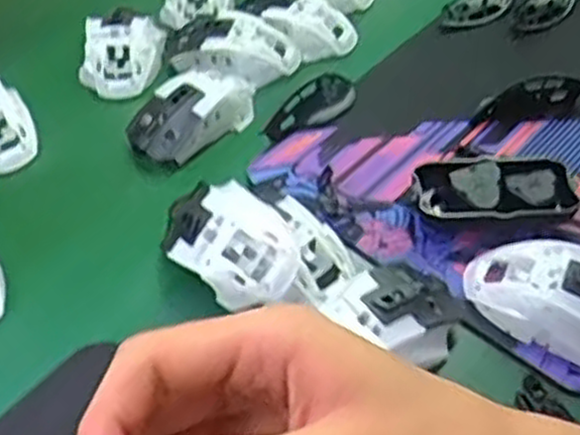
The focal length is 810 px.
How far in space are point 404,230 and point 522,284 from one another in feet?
0.309

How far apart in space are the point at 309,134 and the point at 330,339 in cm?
39.8

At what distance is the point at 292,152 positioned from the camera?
24.65 inches

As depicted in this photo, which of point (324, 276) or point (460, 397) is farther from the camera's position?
point (324, 276)

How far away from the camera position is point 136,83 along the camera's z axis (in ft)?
2.260

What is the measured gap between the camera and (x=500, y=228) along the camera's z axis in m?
0.549

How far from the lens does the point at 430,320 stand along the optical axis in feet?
1.608

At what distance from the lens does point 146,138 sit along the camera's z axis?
626mm

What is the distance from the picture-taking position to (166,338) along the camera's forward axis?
24.4cm

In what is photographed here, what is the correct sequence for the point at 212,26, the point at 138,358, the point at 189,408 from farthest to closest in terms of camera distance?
the point at 212,26 > the point at 189,408 > the point at 138,358

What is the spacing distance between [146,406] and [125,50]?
0.511 m

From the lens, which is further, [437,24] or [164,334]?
[437,24]

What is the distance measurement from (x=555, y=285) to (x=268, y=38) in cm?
33.2

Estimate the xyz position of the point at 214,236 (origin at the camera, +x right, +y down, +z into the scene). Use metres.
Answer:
(-0.047, 0.012, 0.507)

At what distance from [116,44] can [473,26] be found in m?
0.319

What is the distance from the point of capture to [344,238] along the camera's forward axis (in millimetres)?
558

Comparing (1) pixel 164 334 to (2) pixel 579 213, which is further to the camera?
(2) pixel 579 213

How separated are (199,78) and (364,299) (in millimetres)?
255

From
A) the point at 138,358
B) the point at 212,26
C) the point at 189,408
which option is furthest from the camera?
the point at 212,26

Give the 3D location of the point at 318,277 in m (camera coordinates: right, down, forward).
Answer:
(0.019, 0.039, 0.536)

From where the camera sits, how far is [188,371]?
240 mm

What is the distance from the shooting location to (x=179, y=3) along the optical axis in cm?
75.0

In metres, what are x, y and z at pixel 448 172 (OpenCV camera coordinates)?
(0.113, -0.032, 0.576)
